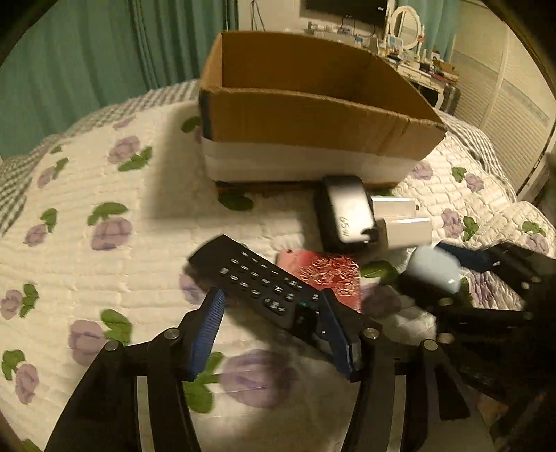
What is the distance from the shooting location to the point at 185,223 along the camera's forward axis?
0.188 metres

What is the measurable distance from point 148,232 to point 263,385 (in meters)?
0.162

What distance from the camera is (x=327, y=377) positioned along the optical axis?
4.38 inches

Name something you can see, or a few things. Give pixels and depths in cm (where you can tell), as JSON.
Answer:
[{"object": "dark power bank", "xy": [347, 216], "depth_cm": 17.1}, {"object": "black remote control", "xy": [250, 278], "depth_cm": 14.5}, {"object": "open cardboard box", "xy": [312, 115], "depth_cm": 12.1}, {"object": "oval mirror", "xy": [406, 24]}, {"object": "red patterned card case", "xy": [323, 274], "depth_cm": 17.0}]

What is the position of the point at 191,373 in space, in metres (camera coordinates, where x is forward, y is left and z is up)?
(0.061, 0.027, -0.048)

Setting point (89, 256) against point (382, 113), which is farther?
point (89, 256)

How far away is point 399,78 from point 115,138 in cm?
39.1

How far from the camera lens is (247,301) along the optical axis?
134 millimetres

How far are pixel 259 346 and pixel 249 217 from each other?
11.3 cm

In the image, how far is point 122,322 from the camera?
0.438ft

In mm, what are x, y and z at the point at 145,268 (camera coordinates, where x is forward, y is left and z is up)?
(161, 107, -26)

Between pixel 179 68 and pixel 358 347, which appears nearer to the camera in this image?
pixel 358 347

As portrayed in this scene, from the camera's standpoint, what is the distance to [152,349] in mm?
62

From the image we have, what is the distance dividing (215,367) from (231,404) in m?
0.029

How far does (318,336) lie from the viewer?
0.121 metres

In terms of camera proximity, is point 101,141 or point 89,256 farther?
point 101,141

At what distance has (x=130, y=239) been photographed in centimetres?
17.2

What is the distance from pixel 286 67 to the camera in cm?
22.9
